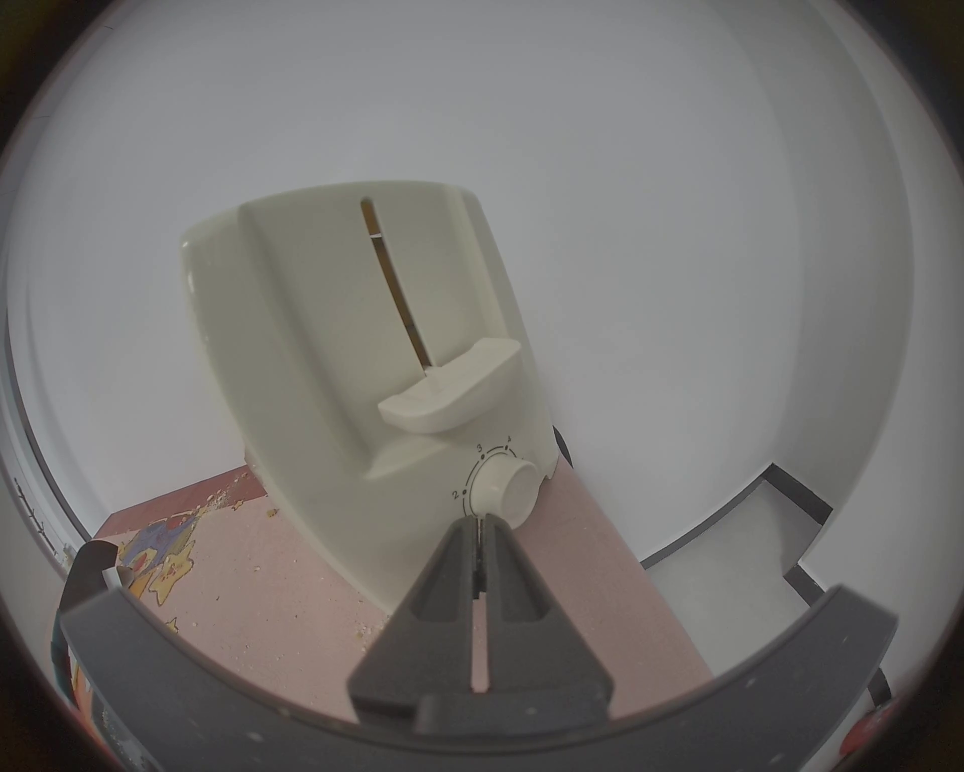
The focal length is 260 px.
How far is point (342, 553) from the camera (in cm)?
6.8
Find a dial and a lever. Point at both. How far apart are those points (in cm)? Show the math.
Dial: pixel (504, 489), depth ≈ 9.6 cm
Lever: pixel (453, 386), depth ≈ 7.8 cm
Offset in the image plane ≈ 4.3 cm
Depth offset = 9.6 - 7.8 = 1.8 cm
Straight-line distance = √(offset in the image plane² + depth offset²) = √(4.3² + 1.8²) = 4.7 cm
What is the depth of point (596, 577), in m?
0.089
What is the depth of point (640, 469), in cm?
40.4
